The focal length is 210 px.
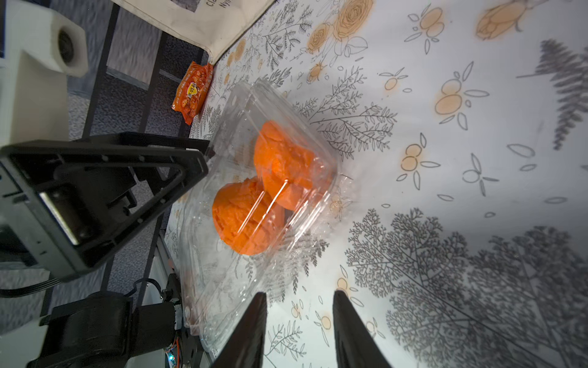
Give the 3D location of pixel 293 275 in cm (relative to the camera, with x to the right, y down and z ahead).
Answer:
(-0.2, 7.5, 18.4)

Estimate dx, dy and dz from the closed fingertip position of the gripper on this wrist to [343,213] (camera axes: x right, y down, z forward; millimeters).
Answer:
(36, -31, 63)

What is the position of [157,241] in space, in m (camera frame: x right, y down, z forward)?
(-0.388, 0.146, 0.576)

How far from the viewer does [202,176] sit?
0.133 meters

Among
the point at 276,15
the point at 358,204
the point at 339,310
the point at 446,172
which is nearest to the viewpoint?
the point at 339,310

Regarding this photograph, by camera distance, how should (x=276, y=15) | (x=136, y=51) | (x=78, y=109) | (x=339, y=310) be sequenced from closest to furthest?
(x=339, y=310) → (x=276, y=15) → (x=78, y=109) → (x=136, y=51)

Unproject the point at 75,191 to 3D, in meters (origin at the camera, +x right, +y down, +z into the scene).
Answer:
(-0.110, 0.003, 0.103)

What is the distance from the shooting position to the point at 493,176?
10.1cm

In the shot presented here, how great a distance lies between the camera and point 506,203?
0.315 ft

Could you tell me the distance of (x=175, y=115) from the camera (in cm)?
55.9

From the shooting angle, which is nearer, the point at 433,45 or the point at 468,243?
the point at 468,243

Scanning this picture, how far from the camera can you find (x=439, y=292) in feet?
0.355

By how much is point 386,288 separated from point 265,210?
9.9 cm

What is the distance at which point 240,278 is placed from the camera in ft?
0.796

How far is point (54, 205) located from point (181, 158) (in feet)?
0.192

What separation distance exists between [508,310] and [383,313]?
0.188 feet

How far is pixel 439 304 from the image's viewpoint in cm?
10.7

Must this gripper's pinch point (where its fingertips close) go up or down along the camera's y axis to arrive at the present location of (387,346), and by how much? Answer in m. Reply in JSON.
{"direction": "down", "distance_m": 0.037}

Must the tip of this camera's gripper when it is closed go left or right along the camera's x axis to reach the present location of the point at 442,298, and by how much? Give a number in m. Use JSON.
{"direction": "right", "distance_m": 0.075}

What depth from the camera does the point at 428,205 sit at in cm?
11.8

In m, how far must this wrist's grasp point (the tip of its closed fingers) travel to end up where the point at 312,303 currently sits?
0.078

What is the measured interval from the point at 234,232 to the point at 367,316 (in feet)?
0.369

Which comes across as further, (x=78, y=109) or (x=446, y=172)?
(x=78, y=109)

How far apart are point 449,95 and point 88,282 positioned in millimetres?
758

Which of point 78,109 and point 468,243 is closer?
point 468,243

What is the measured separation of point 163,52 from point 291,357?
657 mm

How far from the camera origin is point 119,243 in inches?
4.52
